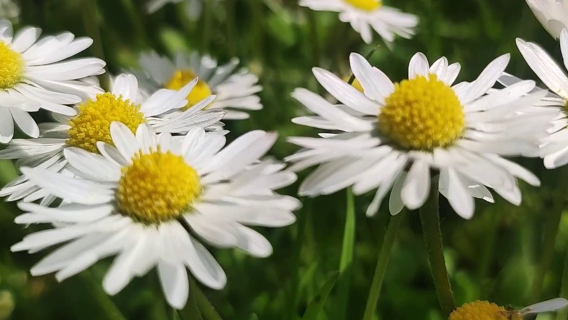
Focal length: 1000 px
### Please, the length of the daisy with yellow center seen at <158, 206>? Answer in inches.
1.0 inches

### depth of the flower stem seen at <377, 283>
Answer in inches.
3.7 inches

